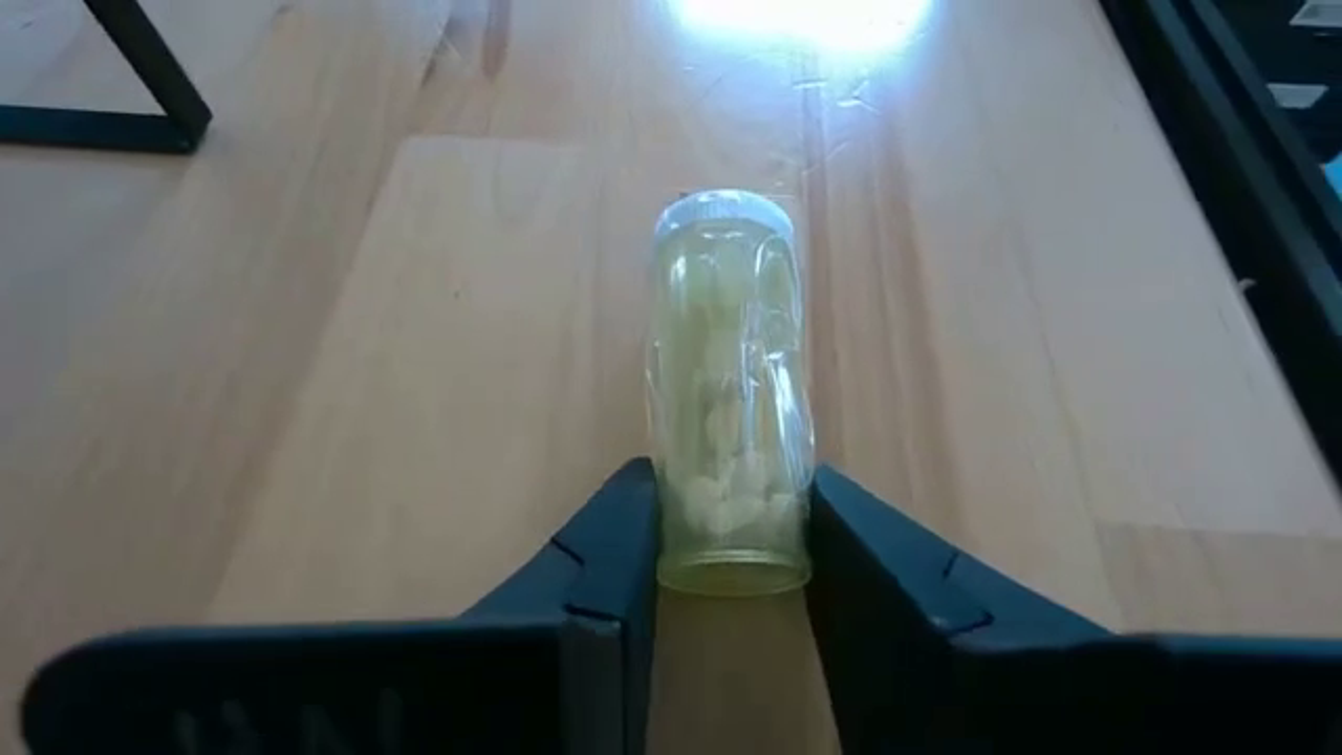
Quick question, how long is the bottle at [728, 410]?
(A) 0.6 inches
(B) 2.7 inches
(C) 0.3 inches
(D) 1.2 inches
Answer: (B)
